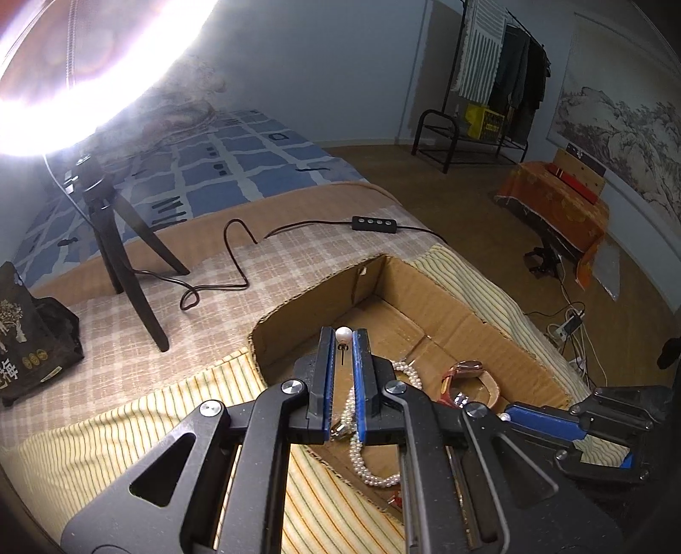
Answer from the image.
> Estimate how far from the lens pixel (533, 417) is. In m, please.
Around 0.104 m.
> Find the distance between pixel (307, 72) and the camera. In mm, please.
Somewhere near 1217 mm.
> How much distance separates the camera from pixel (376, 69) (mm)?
That's 1385 mm.
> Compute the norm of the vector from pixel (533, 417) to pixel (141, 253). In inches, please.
18.4 in
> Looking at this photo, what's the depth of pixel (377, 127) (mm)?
Roughly 1737 mm.
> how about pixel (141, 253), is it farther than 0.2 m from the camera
yes
